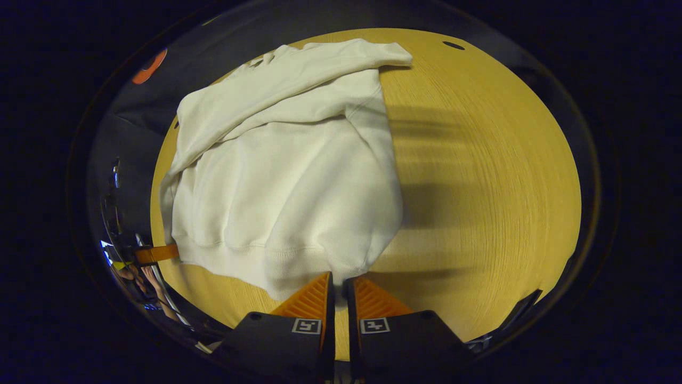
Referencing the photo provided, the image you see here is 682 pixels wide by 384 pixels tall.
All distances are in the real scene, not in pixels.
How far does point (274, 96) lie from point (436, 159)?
8.24 inches

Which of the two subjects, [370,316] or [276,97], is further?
[276,97]

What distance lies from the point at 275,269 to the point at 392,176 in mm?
132

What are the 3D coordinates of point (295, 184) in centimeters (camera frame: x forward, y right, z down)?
(14.4, -4.0, -1.1)

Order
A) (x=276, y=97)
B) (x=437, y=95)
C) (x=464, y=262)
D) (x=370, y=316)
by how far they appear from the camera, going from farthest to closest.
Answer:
(x=276, y=97), (x=437, y=95), (x=464, y=262), (x=370, y=316)

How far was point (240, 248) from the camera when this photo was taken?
14.5 cm

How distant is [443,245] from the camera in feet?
0.41

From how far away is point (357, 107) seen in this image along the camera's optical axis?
0.487 feet

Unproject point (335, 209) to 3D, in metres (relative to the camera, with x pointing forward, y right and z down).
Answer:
(0.133, -0.005, 0.012)

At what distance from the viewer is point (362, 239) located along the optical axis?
127mm

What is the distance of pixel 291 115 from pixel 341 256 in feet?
0.55

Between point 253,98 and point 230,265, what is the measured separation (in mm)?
259

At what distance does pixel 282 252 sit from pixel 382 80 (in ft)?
0.79

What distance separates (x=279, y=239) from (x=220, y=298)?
206 millimetres

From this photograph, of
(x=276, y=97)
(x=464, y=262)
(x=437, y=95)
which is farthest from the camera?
(x=276, y=97)

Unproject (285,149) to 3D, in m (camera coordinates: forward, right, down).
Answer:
(0.158, -0.056, -0.053)

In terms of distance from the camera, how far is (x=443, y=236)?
0.413ft

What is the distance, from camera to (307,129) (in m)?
0.16

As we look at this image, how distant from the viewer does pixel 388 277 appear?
13.1 cm

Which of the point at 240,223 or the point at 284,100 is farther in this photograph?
the point at 284,100

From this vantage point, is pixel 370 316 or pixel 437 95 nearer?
pixel 370 316

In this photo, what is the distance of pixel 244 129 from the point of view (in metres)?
0.18

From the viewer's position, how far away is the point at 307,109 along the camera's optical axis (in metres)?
0.16
